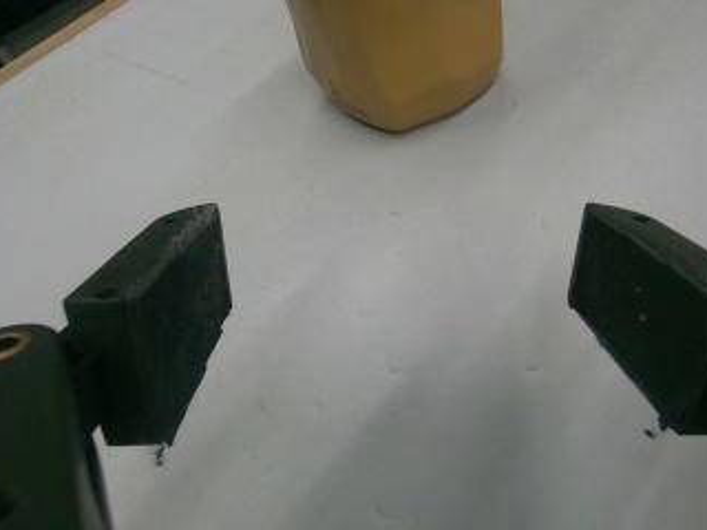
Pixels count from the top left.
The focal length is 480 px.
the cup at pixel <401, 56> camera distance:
6.5in
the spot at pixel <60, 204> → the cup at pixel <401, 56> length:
6.7in
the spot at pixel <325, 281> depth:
6.2in
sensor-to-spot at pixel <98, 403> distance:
2.9in
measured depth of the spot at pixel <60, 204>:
8.9in
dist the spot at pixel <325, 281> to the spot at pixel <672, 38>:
6.4in
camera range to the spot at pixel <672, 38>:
7.0in
